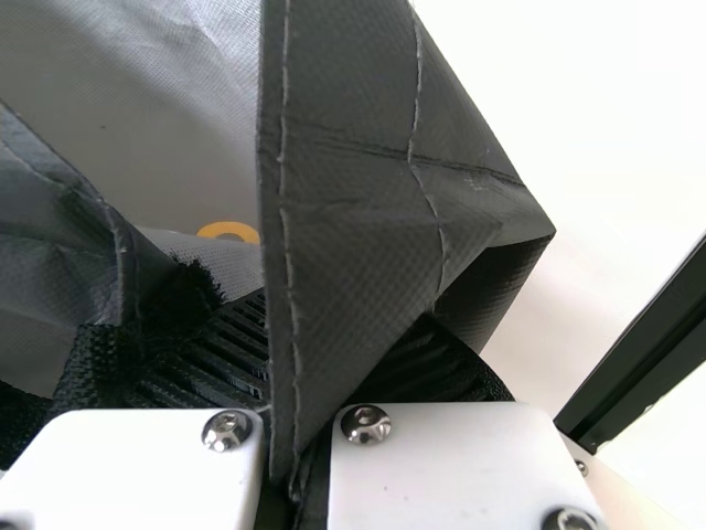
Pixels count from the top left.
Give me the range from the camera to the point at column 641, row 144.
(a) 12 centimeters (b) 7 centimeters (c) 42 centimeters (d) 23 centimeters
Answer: d
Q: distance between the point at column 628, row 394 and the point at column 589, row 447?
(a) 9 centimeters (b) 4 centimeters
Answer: a
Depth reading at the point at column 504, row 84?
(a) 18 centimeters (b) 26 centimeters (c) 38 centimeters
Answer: b
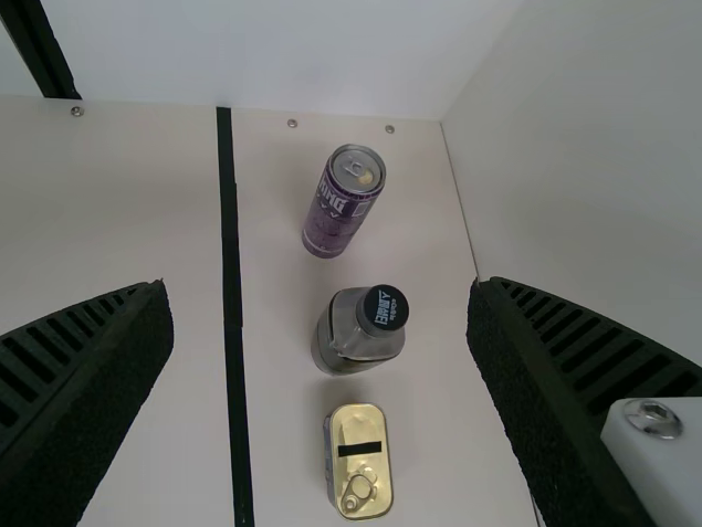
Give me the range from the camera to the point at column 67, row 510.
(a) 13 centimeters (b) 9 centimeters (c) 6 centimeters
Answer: c
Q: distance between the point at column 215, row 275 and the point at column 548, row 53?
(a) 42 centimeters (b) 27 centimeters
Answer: a
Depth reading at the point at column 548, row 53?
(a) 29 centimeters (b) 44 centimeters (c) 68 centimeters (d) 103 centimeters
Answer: b
